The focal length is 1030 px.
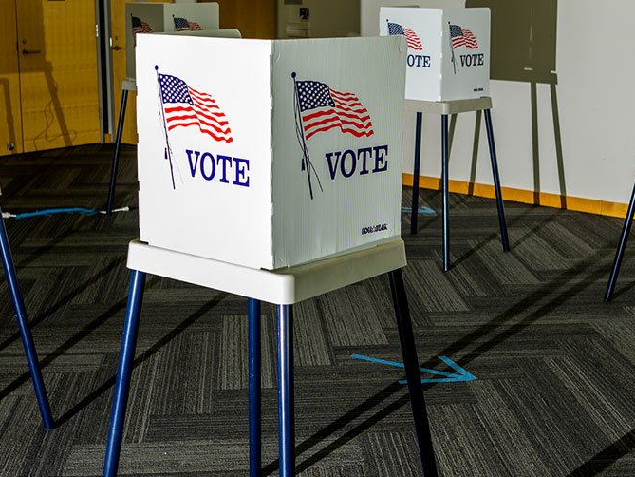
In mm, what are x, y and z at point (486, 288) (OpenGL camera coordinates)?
(739, -220, -4511)

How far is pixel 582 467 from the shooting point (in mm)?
2754

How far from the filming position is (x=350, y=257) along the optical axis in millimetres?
1896

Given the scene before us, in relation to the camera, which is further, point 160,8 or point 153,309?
point 160,8

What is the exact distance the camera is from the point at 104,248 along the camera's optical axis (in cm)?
520

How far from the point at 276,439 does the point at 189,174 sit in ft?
4.01

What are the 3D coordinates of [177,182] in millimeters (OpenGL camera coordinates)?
(-257, 101, -1902)

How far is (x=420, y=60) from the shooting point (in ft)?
15.7

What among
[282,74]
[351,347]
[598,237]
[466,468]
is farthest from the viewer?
[598,237]

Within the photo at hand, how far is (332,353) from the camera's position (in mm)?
3649

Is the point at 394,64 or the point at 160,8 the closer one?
the point at 394,64

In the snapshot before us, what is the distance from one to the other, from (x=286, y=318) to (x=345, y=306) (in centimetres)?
246

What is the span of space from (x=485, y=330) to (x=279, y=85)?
2399mm

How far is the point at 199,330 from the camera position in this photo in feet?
12.7

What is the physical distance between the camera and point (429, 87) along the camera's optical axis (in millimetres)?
4754

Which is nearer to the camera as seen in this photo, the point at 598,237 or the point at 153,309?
the point at 153,309

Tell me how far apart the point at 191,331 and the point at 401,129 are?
2008mm

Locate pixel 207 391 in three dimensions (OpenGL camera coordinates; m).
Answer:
(-0.35, -0.49, -3.27)

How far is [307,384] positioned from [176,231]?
1521 millimetres

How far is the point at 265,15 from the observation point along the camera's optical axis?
7544 mm

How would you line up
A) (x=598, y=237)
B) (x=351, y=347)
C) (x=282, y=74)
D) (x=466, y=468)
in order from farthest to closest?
(x=598, y=237) → (x=351, y=347) → (x=466, y=468) → (x=282, y=74)

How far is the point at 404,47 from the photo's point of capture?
74.4 inches

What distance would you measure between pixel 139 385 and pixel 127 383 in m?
1.39
